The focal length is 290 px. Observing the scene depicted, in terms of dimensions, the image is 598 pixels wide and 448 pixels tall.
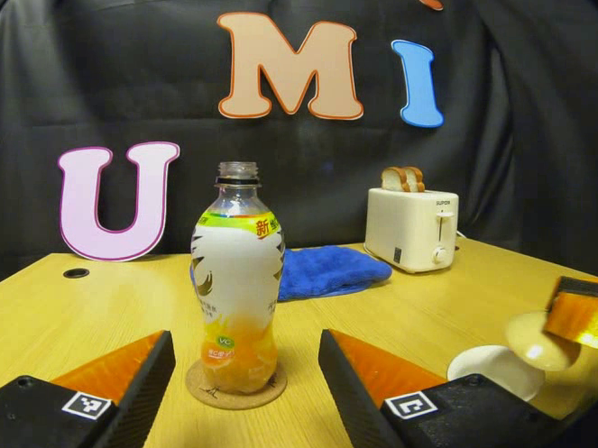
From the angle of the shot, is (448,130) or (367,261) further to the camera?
(448,130)

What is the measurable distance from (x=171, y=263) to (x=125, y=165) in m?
0.261

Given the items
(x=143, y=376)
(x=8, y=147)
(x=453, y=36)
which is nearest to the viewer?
(x=143, y=376)

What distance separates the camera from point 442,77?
68.8 centimetres

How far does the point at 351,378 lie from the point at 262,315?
0.271 feet

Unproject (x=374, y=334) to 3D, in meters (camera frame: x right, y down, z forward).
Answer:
(0.091, 0.143, 0.302)

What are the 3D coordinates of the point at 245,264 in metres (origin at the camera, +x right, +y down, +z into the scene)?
(-0.028, 0.025, 0.151)

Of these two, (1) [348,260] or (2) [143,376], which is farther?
(1) [348,260]

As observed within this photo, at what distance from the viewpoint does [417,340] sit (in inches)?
11.16

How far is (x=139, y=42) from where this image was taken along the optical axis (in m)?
0.467

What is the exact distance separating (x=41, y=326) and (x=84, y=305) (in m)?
0.084

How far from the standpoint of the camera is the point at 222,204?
153mm

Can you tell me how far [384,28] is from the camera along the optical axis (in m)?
0.626

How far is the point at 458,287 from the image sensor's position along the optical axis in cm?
42.2

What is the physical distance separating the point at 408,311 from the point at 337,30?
28.80 inches

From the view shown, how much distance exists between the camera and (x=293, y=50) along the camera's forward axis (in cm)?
57.2

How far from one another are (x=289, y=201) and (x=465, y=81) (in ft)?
2.282

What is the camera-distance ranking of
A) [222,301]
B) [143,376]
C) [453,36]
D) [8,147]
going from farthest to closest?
[453,36]
[8,147]
[222,301]
[143,376]

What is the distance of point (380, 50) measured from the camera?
63.1 cm

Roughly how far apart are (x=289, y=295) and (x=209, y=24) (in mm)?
687

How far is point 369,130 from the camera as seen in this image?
66.5 cm

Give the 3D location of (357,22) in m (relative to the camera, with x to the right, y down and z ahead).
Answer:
(0.192, -0.614, 0.601)

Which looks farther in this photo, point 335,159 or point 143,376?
point 335,159
